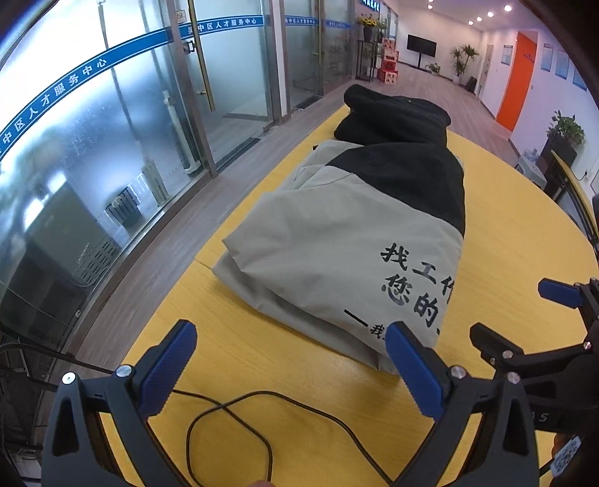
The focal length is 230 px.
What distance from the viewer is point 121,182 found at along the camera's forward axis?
1.048 meters

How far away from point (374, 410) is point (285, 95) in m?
2.474

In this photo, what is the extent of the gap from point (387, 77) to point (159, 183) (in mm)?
4600

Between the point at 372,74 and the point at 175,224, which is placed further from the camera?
the point at 372,74

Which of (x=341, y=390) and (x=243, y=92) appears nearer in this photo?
(x=341, y=390)

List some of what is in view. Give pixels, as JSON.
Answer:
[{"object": "blue band", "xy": [73, 78]}, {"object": "round yellow wood-grain tabletop", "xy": [517, 240]}, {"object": "thin black cable", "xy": [239, 420]}]

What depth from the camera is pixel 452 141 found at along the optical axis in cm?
56.7

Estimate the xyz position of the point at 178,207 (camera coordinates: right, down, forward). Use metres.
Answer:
(-0.782, -0.337, 1.449)

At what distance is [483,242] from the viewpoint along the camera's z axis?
341 millimetres

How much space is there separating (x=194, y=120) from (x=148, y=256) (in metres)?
0.937

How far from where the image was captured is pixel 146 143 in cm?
108.3

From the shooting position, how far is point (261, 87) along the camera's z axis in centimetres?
171.3

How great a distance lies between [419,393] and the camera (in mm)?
68

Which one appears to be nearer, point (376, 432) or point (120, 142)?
point (376, 432)

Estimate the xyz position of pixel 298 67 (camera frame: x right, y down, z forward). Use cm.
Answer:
(8.7, -212.2, 194.5)

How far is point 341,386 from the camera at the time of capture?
236mm

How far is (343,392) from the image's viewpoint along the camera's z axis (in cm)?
23.1

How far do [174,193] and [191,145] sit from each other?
14.15 inches
